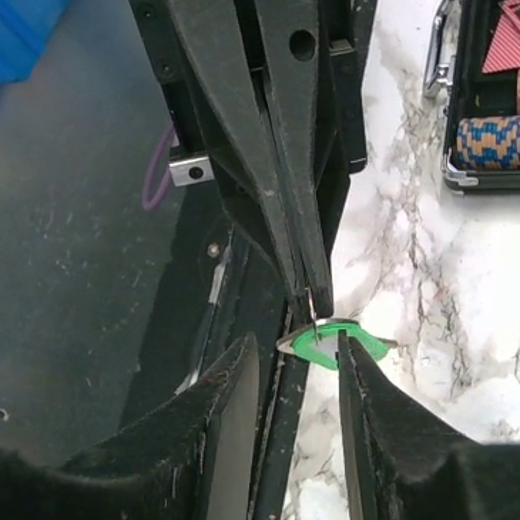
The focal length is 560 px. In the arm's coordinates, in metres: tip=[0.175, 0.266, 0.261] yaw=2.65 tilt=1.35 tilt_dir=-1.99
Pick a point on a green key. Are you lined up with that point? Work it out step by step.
Green key: pixel (314, 344)
Spot straight below the gripper: (318, 368)
Error right in the image ≈ 0.000 m
Error up in the image ≈ 0.006 m
Image right, in the arm's axes = (cos(yaw), sin(yaw)) = (cos(2.65), sin(2.65)) = (-0.882, 0.472)
Image up, in the arm's axes = (-sin(yaw), cos(yaw)) = (-0.472, -0.882)
Move = error right × image right + error up × image up = 0.000 × (-0.882, 0.472) + 0.006 × (-0.472, -0.882) = (-0.003, -0.005) m
Goal = tip + move = (0.175, 0.266) + (-0.003, -0.005) = (0.172, 0.261) m
Length of the move = √((-0.003)² + (-0.005)²) = 0.006 m
Lined up (within 0.02 m)? 0.006 < 0.02, so yes
